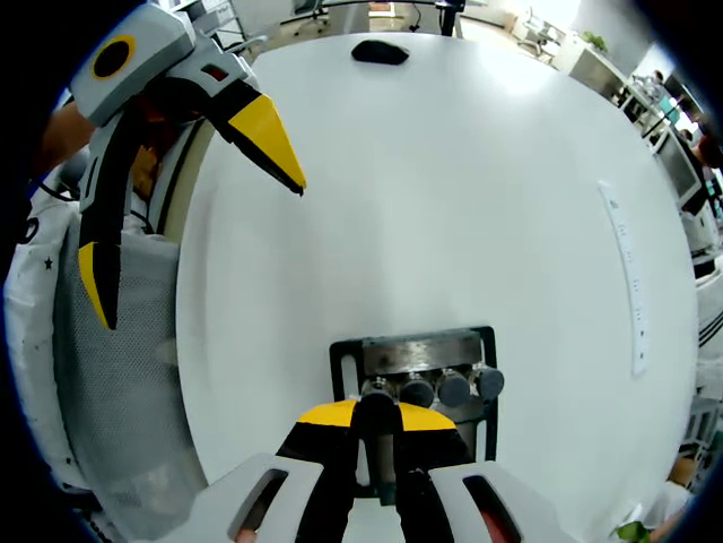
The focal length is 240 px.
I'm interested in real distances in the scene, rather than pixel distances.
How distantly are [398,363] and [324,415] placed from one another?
70 mm

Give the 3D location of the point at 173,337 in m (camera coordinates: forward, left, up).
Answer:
(0.206, 0.235, -0.056)

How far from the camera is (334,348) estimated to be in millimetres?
186

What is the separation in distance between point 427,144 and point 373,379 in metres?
0.237

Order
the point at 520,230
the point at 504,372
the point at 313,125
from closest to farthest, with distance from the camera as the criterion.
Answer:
the point at 504,372, the point at 520,230, the point at 313,125

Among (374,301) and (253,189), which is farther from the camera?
(253,189)

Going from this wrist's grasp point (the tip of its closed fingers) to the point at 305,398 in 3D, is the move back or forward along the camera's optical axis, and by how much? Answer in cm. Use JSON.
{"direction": "forward", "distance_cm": 5.8}

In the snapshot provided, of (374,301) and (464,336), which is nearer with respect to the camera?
(464,336)

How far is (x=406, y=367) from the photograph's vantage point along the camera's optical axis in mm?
145

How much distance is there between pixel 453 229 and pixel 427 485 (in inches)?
7.87

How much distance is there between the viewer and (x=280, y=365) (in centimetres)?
18.9

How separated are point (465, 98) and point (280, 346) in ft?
1.260

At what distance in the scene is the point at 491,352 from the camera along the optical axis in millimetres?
182

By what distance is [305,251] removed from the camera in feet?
0.672

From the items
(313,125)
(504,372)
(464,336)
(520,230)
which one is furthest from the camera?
(313,125)

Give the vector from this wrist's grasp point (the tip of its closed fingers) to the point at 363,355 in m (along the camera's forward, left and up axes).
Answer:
(0.022, 0.010, 0.021)

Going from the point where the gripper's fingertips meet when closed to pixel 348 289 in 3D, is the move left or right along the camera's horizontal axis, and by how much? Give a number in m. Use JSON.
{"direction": "left", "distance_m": 0.024}

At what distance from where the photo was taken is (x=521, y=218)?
0.677ft

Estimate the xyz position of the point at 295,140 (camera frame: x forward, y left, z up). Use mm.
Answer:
(229, 90, 173)

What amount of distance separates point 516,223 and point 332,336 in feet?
0.682

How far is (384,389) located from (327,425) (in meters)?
0.061

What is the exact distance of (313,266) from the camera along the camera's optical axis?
202 millimetres

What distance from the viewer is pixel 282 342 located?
0.192 metres

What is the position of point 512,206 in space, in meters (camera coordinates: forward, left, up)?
(0.209, -0.145, 0.087)

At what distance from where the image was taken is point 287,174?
0.087 m

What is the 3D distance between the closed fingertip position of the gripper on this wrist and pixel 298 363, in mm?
92

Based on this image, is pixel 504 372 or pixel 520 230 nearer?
pixel 504 372
